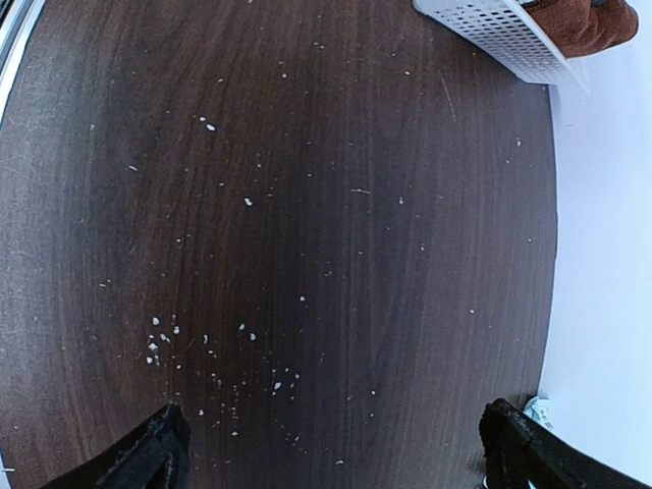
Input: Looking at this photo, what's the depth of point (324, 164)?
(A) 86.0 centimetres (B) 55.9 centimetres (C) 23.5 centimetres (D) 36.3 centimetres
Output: (C)
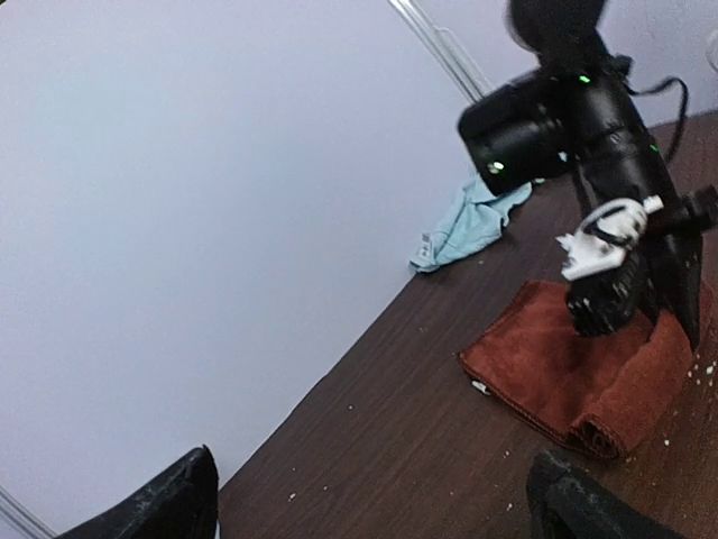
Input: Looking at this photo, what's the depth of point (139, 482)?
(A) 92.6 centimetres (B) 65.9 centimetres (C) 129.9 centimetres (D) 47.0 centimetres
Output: (D)
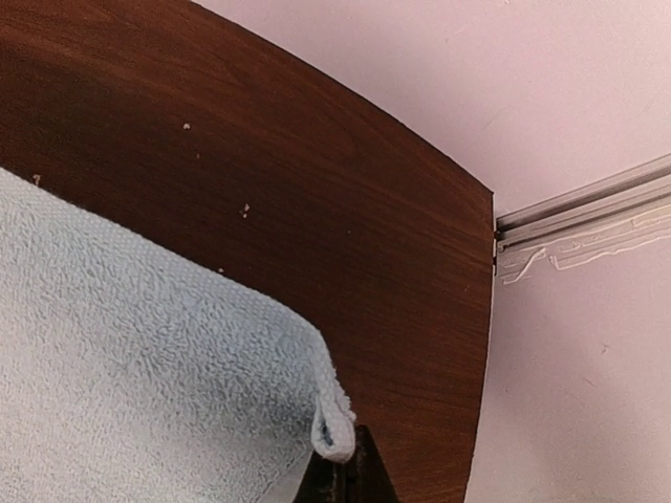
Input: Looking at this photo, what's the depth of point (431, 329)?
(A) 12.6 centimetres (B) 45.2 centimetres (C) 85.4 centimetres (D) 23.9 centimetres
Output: (D)
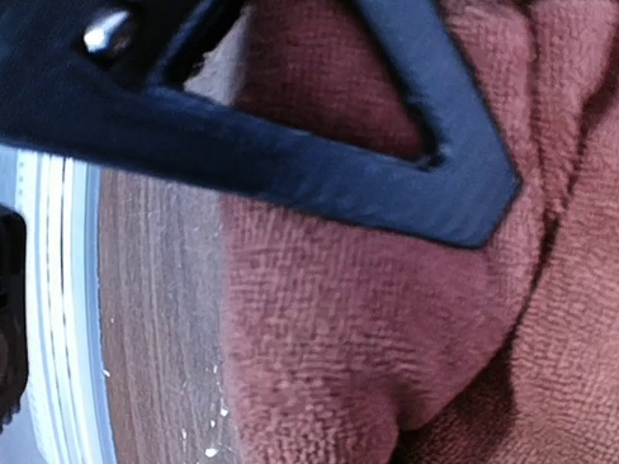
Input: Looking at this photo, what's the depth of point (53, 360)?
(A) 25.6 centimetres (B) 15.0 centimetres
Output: (A)
